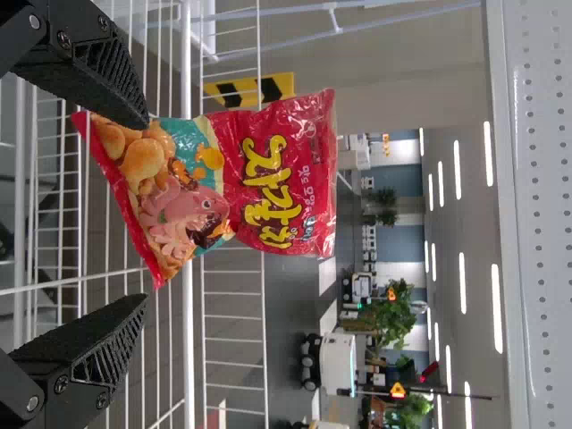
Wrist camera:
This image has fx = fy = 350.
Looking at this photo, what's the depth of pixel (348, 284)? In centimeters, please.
907 centimetres
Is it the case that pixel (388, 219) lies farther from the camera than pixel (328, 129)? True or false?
True
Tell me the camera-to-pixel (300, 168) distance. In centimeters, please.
32 centimetres
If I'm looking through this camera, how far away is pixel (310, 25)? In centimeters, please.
148 centimetres
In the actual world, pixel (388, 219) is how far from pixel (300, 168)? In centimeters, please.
1249 centimetres
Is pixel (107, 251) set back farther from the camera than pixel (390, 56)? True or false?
False
